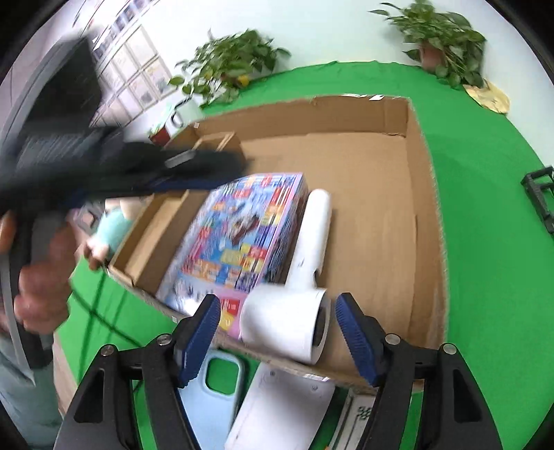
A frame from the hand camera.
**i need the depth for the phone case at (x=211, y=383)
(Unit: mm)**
165 millimeters.

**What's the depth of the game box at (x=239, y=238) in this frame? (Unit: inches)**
7.9 inches.

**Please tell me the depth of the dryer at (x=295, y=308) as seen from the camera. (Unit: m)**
0.132 meters.

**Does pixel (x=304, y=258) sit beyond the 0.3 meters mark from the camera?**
No.

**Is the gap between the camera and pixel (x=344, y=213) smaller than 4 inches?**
No.

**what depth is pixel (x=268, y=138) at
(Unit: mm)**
366 millimeters.

